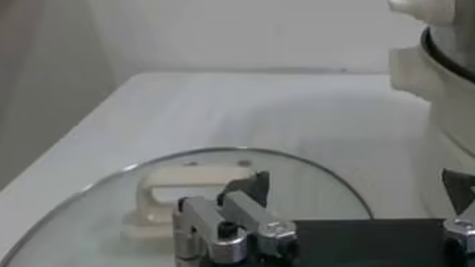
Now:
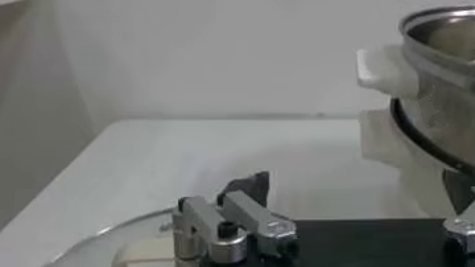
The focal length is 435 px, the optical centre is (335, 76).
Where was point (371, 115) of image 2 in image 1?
[400, 52]
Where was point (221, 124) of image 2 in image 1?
[242, 77]
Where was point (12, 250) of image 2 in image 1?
[39, 183]
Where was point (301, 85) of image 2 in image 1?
[323, 38]
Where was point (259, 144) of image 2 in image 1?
[281, 95]
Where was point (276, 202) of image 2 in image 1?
[298, 148]
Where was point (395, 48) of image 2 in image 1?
out of view
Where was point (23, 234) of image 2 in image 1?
[49, 169]
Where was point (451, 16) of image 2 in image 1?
out of view
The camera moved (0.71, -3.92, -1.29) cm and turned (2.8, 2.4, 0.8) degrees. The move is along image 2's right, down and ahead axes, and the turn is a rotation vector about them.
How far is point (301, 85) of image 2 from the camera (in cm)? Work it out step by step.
Match in image 1: (323, 38)
Lens distortion: small
Corrected for the turn = (323, 38) rotated by (-2.8, -2.4, -0.8) degrees = (304, 60)
Shift in y = 60 − 85 = -25 px
Pixels from centre = 60 − 76 = -16 px
Depth = (focal length × move down − pixels from centre × move ahead) / shift = (435 × (-3.92) − (-16) × (-1.29)) / (-25) = (-1705.2 − 20.64) / (-25) = -1725.84 / (-25) = 69.0 cm
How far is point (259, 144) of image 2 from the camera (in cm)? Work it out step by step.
Match in image 1: (281, 95)
Lens distortion: small
Corrected for the turn = (281, 95) rotated by (-2.8, -2.4, -0.8) degrees = (263, 117)
Shift in y = 117 − 144 = -27 px
Pixels from centre = 117 − 76 = 41 px
Depth = (focal length × move down − pixels from centre × move ahead) / shift = (435 × (-3.92) − 41 × (-1.29)) / (-27) = (-1705.2 − (-52.89)) / (-27) = -1652.31 / (-27) = 61.2 cm
